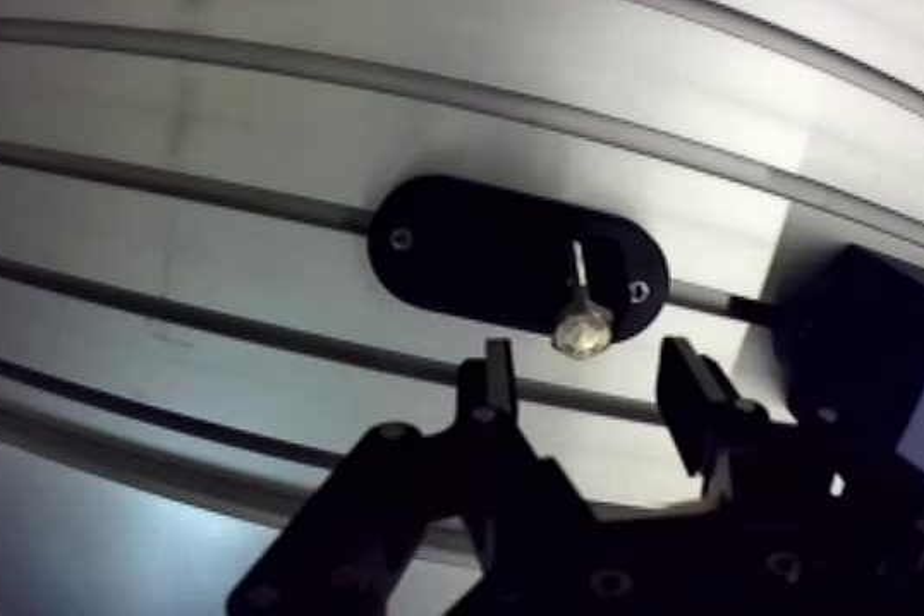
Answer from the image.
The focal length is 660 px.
| the black oval holder @ x=469, y=241 span (cm) | 10.3 |
| measured depth of the black oval holder @ x=469, y=241 (cm) | 21.5 |
| the black oval holder @ x=469, y=241 width, estimated (cm) | 4.4 |
